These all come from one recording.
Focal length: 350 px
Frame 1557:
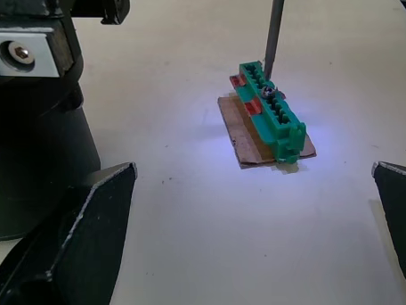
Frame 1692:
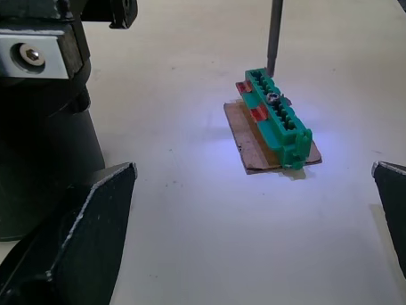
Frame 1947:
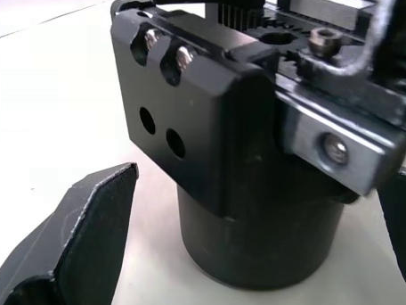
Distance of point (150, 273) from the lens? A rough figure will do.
~102 mm
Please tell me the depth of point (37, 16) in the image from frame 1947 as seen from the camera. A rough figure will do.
~278 mm
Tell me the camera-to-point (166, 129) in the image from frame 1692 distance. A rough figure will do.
~142 mm
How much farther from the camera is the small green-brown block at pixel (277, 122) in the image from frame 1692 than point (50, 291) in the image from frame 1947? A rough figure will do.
62 mm
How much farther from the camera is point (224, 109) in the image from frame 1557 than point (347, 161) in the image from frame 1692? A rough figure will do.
22 mm
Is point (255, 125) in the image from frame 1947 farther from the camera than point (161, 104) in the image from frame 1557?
No
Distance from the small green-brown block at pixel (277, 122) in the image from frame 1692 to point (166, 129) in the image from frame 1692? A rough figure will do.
~46 mm
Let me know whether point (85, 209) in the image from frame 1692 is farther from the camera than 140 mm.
No
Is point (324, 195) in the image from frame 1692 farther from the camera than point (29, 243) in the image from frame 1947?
Yes
